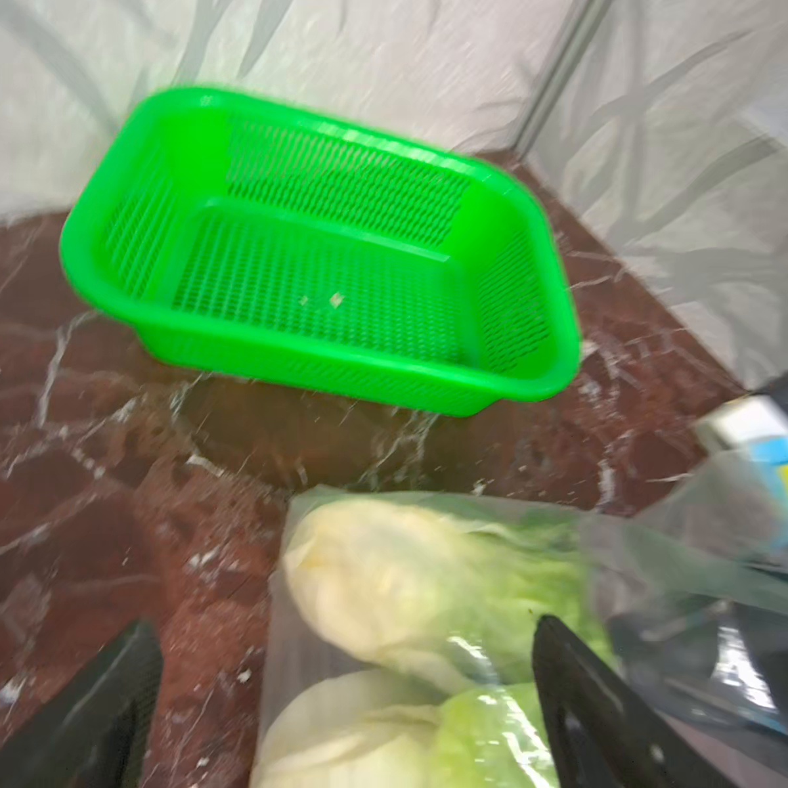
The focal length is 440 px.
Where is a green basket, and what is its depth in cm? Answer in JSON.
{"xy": [299, 250], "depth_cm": 45.8}
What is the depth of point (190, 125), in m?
0.401
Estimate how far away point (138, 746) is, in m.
0.087
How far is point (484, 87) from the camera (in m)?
0.626
